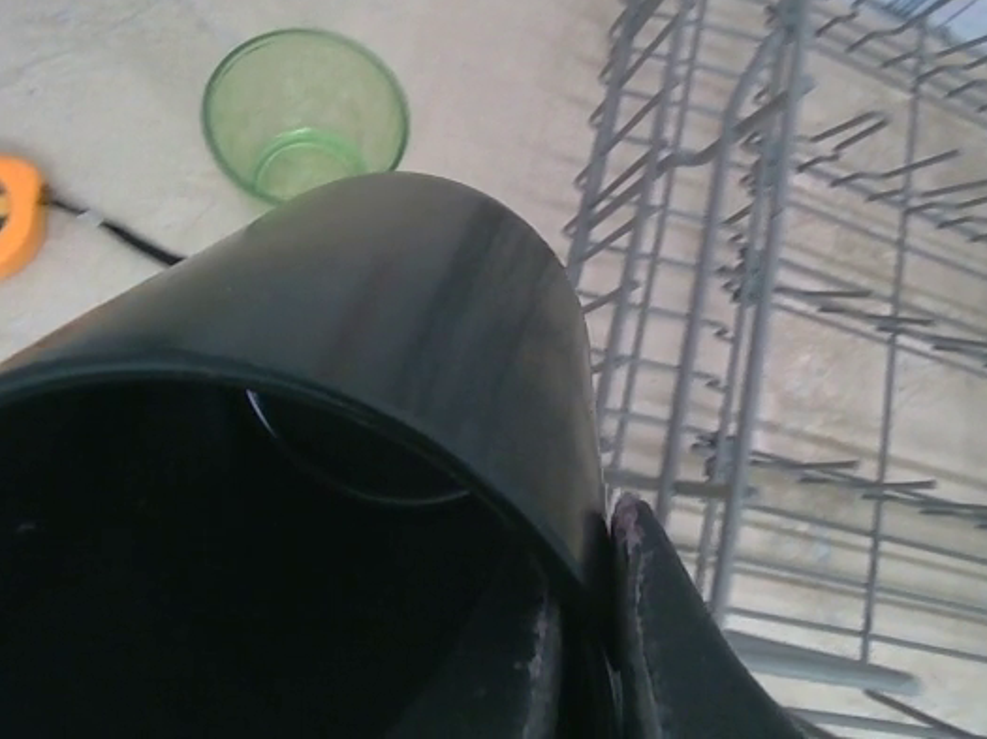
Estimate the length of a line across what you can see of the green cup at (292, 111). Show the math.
True span ≈ 8.3 cm
Edges: (205, 138), (396, 81)
Span in the image = √((396 - 205)² + (138 - 81)²) = 199 px
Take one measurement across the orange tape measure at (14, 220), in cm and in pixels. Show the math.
True span ≈ 5.3 cm
Edges: (14, 158), (14, 273)
Span in the image = 273 - 158 = 115 px
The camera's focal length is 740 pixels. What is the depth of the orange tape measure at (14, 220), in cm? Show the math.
Depth = focal length × true span / span in the image = 740 × 5.3 / 115 = 34.1 cm
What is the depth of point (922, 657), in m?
0.453
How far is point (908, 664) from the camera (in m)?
0.448
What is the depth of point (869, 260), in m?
0.509
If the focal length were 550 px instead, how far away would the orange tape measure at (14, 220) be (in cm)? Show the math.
Depth = focal length × true span / span in the image = 550 × 5.3 / 115 = 25.3 cm
